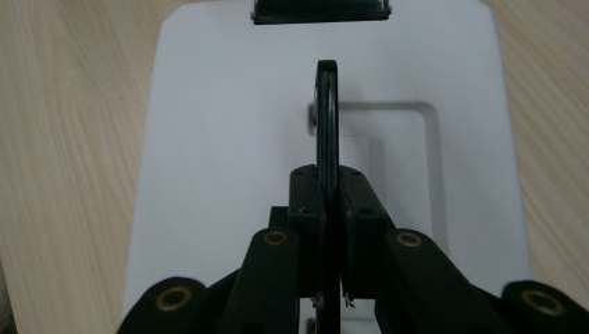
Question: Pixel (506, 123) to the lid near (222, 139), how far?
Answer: 13.0 centimeters

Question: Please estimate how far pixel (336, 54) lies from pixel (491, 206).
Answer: 9.8 centimeters

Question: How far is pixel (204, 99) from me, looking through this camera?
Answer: 14.9 centimeters

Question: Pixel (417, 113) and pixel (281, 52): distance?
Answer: 7.3 centimeters

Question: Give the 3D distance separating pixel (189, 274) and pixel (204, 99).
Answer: 8.3 centimeters

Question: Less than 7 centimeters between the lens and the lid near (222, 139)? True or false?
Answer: false

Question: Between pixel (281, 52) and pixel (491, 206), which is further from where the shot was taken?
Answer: pixel (281, 52)

